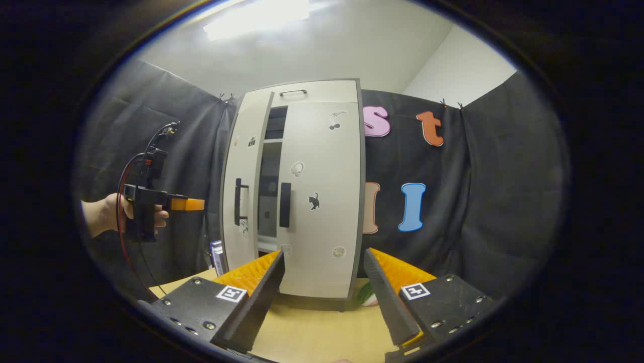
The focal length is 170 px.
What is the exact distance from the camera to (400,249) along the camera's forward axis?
2.821 ft

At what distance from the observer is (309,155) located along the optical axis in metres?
0.517

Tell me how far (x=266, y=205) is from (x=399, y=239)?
826mm

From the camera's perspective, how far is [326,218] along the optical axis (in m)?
0.496

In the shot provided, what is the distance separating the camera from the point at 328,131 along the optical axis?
0.518m

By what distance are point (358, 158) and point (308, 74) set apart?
197.0 cm

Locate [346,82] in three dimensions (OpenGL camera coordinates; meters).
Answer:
(0.100, 0.492, -0.549)

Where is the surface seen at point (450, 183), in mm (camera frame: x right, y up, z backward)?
(803, 11, -788)

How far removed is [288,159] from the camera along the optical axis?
522mm

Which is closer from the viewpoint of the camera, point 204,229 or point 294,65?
point 204,229

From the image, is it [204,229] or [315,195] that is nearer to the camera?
[315,195]

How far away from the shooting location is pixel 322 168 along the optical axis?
1.671 feet

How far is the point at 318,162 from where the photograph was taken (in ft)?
1.680

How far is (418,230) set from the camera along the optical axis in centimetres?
84.0

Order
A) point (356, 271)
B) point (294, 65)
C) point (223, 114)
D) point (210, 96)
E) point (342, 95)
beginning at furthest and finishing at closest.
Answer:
point (294, 65) → point (223, 114) → point (210, 96) → point (342, 95) → point (356, 271)

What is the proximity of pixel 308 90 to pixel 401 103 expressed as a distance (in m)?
0.668

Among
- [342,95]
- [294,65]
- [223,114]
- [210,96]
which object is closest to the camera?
[342,95]

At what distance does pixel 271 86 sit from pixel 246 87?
1.887m

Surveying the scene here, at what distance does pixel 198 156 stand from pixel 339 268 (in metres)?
0.960

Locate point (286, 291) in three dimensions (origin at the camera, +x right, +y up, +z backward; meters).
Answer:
(-0.145, -0.475, -0.497)

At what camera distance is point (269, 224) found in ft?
2.839

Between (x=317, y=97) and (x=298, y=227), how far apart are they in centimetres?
55.7

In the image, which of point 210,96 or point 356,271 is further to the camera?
point 210,96
